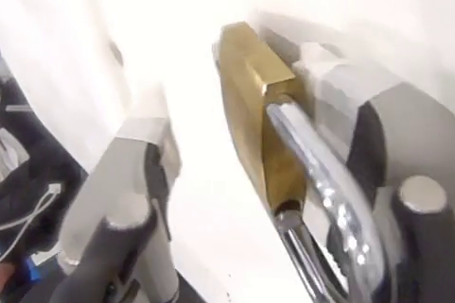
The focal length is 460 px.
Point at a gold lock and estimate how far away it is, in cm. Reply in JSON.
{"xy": [254, 78], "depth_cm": 9.9}
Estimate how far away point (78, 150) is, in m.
0.499
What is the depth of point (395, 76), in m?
0.089
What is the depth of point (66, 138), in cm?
51.4
